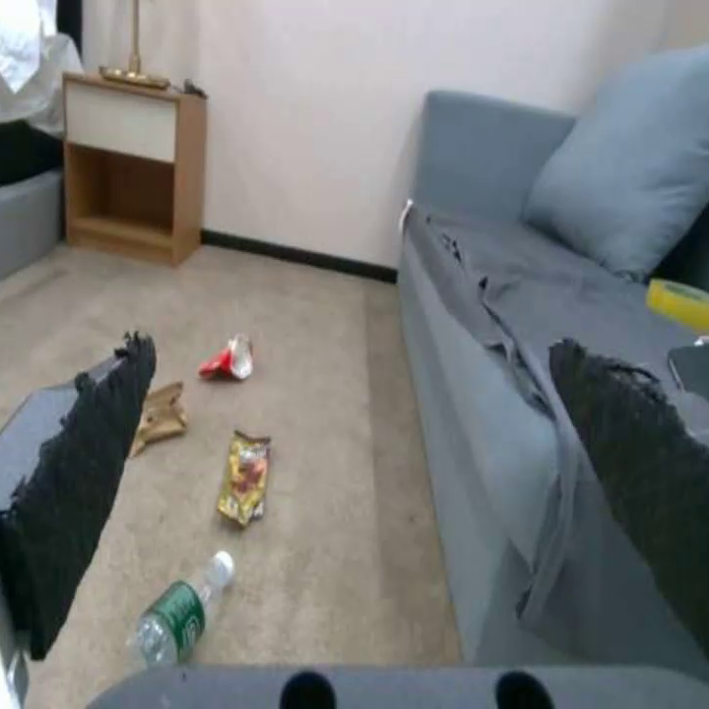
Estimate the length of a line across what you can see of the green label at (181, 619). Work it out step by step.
Real size: about 4.4 cm
Edge pixels: (169, 627), (202, 608)
Apparent size = sqrt((202 - 169)^2 + (627 - 608)^2) = 38 px
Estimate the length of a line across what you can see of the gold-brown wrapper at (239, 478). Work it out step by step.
Real size: about 7.5 cm
Edge pixels: (224, 475), (265, 483)
Apparent size = sqrt((265 - 224)^2 + (483 - 475)^2) = 42 px
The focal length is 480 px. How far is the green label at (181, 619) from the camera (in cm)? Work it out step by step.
Distance from the camera = focal length * real size / apparent size = 480 * 4.4 / 38 = 55.6 cm
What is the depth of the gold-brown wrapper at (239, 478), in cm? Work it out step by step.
Distance from the camera = focal length * real size / apparent size = 480 * 7.5 / 42 = 85.7 cm
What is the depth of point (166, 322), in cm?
134.4
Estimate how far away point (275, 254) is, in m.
1.999
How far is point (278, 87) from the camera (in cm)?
183.5
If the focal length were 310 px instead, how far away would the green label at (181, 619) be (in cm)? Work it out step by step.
Distance from the camera = focal length * real size / apparent size = 310 * 4.4 / 38 = 35.9 cm
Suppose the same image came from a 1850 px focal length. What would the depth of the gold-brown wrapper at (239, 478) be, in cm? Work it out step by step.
Distance from the camera = focal length * real size / apparent size = 1850 * 7.5 / 42 = 330.4 cm
